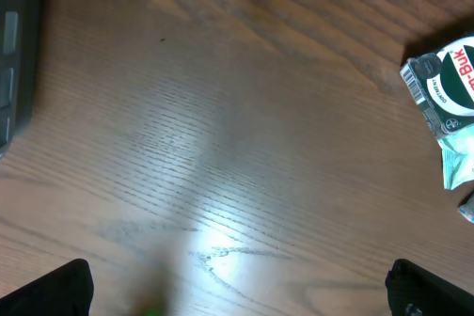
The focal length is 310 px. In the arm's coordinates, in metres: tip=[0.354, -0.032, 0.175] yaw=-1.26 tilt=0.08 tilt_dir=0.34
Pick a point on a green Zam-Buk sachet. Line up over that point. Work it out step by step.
Green Zam-Buk sachet: at (469, 85)
Going straight down, the gripper lands at: (236, 132)
Gap right in the image ≈ 0.165 m
Gap up in the image ≈ 0.046 m
Image right, in the arm's axes = (cos(yaw), sin(yaw)) = (cos(-1.26), sin(-1.26)) = (0.306, -0.952)
Image up, in the arm's axes = (-sin(yaw), cos(yaw)) = (0.952, 0.306)
Move = gap right × image right + gap up × image up = 0.165 × (0.306, -0.952) + 0.046 × (0.952, 0.306) = (0.094, -0.143) m
Target = tip + move = (0.354, -0.032) + (0.094, -0.143) = (0.448, -0.175) m
Distance to move = √(0.094² + (-0.143)²) = 0.171 m
Lined up before moving (within 0.02 m)? 0.171 ≥ 0.02, so no
